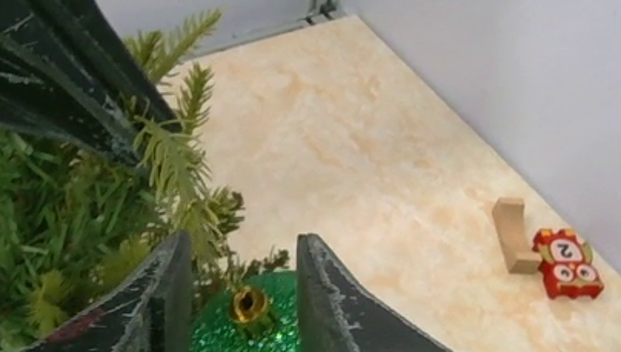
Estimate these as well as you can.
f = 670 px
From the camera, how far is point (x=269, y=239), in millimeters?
647
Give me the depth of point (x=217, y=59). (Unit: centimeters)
81.3
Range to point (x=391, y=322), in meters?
0.097
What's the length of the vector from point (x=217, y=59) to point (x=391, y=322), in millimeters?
746
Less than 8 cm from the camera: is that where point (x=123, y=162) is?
No.
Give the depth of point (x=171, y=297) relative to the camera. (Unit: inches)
4.4
